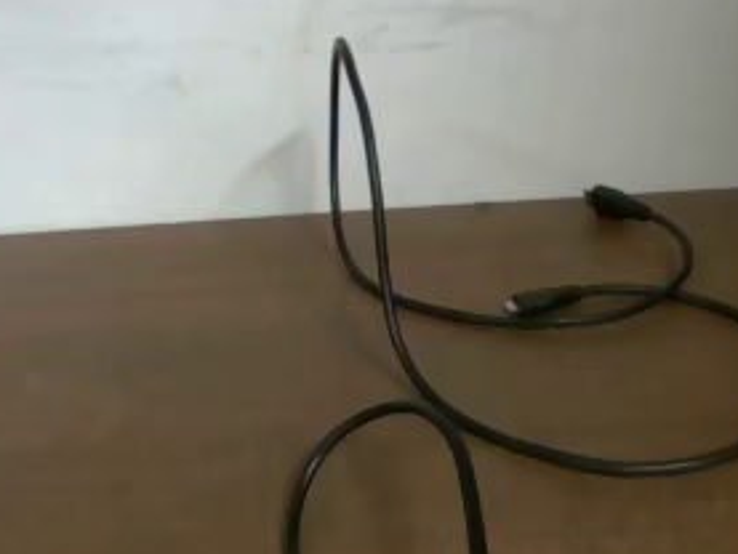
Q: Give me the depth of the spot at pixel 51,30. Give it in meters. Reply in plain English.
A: From the lens, the spot at pixel 51,30 is about 0.562 meters away.
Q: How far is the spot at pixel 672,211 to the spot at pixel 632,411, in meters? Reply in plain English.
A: The spot at pixel 672,211 and the spot at pixel 632,411 sit about 0.247 meters from each other.
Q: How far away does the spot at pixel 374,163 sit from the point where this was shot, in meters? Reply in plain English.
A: The camera is separated from the spot at pixel 374,163 by 0.556 meters.
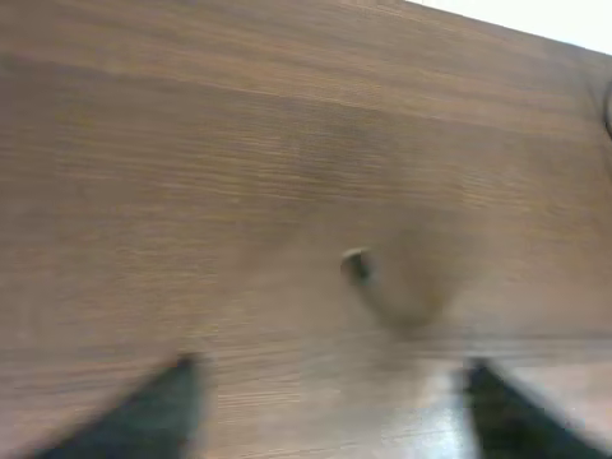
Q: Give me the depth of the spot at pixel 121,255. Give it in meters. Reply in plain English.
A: From the lens, the spot at pixel 121,255 is about 0.357 meters away.
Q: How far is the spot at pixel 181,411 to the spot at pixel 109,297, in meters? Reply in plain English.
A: The spot at pixel 181,411 and the spot at pixel 109,297 sit about 0.296 meters from each other.
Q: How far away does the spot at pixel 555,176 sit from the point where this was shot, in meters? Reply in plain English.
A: The camera is separated from the spot at pixel 555,176 by 0.507 meters.
